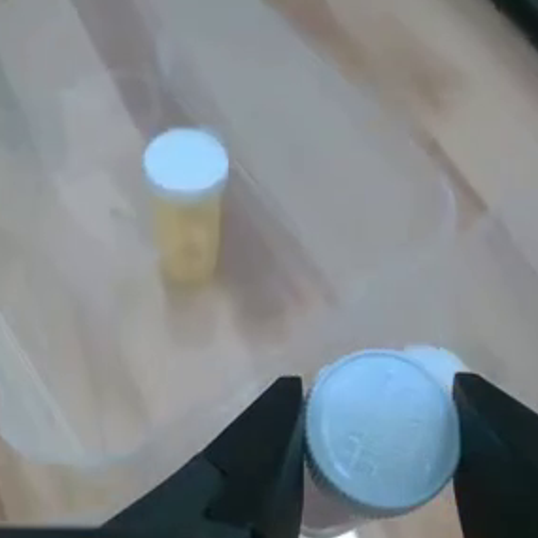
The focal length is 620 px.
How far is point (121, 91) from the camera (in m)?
0.298
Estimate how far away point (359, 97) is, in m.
0.316
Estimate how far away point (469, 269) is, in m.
0.271
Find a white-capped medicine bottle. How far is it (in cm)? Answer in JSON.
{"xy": [382, 433], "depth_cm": 10.0}
